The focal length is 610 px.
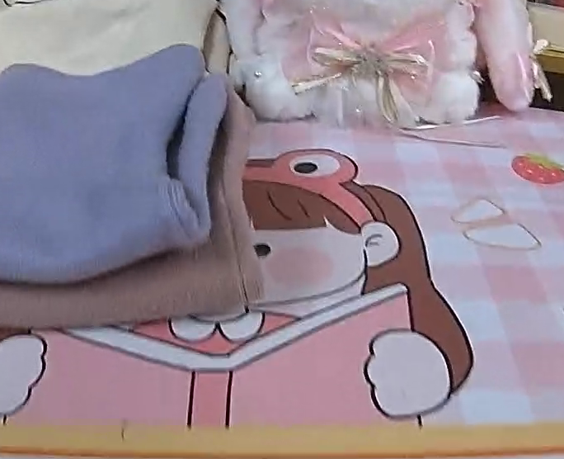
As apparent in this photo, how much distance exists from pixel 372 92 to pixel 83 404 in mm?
275

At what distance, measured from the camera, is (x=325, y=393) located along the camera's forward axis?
0.22m

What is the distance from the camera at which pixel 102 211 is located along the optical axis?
9.25 inches

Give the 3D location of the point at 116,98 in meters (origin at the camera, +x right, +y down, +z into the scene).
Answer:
(-0.097, -0.081, 0.354)

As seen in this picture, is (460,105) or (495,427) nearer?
(495,427)

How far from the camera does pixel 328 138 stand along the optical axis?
400 millimetres

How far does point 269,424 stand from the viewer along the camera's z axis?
207 millimetres

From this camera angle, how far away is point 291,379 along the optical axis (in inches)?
8.86

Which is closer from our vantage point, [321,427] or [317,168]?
[321,427]

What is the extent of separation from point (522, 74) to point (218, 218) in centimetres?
26.4

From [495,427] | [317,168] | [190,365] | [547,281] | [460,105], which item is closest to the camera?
[495,427]

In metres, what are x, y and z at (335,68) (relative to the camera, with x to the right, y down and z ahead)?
(0.034, -0.106, 0.394)

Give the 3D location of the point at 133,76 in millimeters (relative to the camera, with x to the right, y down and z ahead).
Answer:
(-92, -99, 375)

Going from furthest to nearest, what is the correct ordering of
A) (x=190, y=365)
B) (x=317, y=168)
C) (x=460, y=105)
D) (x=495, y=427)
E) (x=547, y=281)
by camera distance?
(x=460, y=105), (x=317, y=168), (x=547, y=281), (x=190, y=365), (x=495, y=427)

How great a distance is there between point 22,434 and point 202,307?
8.7 centimetres

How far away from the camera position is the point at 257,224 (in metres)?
0.32

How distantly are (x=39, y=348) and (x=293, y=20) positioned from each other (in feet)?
0.85

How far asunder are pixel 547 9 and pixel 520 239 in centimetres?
27.1

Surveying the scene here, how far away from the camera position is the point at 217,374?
0.23m

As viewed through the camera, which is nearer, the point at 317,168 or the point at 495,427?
the point at 495,427

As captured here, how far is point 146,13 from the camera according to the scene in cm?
44.5

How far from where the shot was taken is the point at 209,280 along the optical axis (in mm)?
237

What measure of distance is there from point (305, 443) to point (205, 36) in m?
0.33
